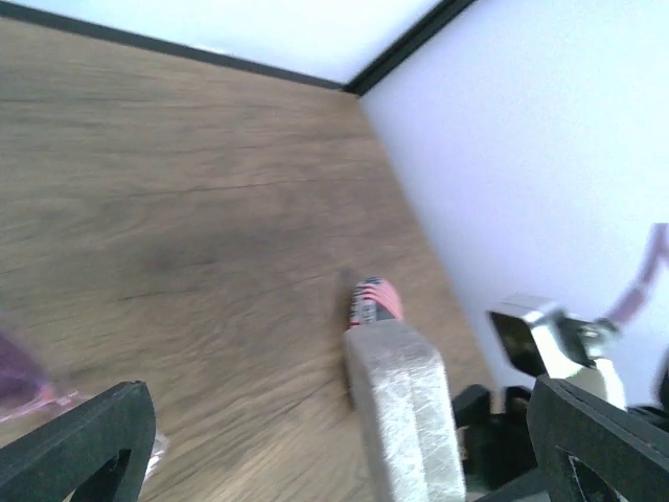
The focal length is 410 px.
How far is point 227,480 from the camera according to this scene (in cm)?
31.6

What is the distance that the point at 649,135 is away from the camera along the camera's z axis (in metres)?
0.555

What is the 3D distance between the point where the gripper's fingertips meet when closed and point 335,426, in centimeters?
34.5

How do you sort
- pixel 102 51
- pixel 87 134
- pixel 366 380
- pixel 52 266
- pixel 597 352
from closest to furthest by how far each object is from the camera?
pixel 366 380 → pixel 597 352 → pixel 52 266 → pixel 87 134 → pixel 102 51

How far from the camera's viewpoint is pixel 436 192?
74.4 cm

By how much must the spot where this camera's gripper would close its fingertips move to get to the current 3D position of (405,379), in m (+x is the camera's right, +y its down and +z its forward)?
(0.026, 0.016, 0.071)

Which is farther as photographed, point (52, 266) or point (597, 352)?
point (52, 266)

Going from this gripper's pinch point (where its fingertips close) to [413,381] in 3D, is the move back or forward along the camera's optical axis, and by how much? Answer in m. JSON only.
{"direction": "forward", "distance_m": 0.072}

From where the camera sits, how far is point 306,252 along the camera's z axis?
0.486 metres

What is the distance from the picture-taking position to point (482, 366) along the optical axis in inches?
26.72

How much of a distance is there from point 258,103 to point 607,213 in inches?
20.66

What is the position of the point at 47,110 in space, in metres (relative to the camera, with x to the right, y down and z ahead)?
(-0.239, -0.119, 0.333)

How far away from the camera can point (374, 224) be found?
2.032 ft

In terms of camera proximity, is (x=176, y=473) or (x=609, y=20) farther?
(x=609, y=20)

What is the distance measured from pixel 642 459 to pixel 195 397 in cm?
31.9

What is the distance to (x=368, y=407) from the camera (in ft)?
0.573

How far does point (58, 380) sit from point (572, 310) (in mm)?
673

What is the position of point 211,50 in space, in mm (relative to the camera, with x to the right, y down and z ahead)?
(-167, -268, 534)

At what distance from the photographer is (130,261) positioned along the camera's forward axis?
0.331 meters

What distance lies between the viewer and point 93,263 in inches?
12.21

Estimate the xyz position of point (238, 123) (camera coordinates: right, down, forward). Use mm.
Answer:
(-121, -158, 494)

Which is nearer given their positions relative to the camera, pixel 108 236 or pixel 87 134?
pixel 108 236

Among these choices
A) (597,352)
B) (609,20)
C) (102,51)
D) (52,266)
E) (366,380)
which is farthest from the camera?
(609,20)

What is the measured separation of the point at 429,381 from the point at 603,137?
23.02 inches

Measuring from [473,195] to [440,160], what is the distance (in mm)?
85

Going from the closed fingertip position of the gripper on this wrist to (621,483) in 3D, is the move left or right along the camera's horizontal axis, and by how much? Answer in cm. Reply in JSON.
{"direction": "right", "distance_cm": 4.5}

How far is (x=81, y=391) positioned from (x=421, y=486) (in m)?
0.230
